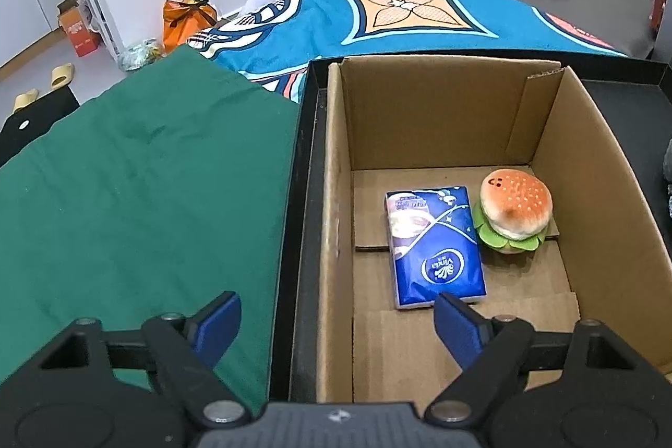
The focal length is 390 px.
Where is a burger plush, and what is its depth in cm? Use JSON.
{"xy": [516, 204], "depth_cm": 20.9}
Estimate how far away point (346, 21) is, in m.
0.462
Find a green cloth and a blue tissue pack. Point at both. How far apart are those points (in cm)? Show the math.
Green cloth: pixel (109, 196), depth ≈ 32.5 cm
Blue tissue pack: pixel (435, 243), depth ≈ 21.7 cm
Offset across the image ≈ 27.4 cm
Depth offset = 32.5 - 21.7 = 10.8 cm
Total distance = sqrt(offset across the image^2 + depth offset^2) = sqrt(27.4^2 + 10.8^2) = 29.5 cm
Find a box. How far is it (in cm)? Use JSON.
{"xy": [620, 191], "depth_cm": 16.0}
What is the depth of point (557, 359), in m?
0.084
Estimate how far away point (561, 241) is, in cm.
22.8
